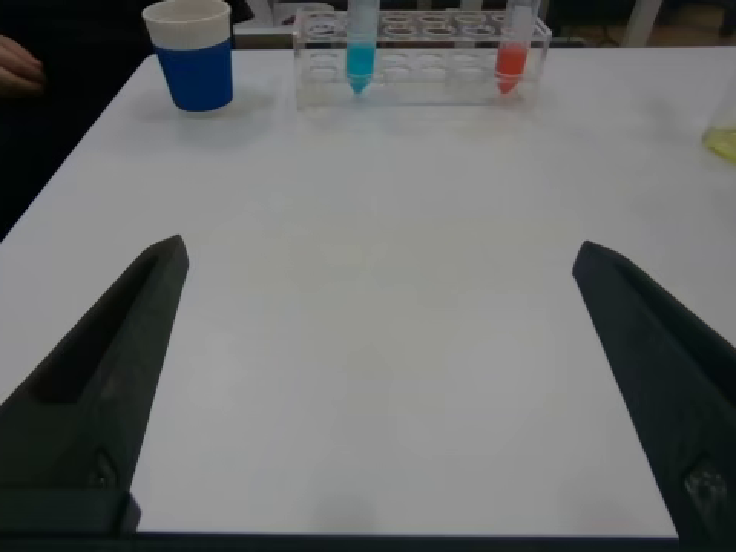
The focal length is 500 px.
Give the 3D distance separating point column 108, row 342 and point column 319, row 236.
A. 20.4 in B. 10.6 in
B
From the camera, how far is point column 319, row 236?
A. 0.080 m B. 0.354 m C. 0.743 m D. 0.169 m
B
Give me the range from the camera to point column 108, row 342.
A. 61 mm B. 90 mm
B
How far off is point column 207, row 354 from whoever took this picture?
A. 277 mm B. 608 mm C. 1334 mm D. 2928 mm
A
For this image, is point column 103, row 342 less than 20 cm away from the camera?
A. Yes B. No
A
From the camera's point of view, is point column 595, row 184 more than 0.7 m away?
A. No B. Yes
A
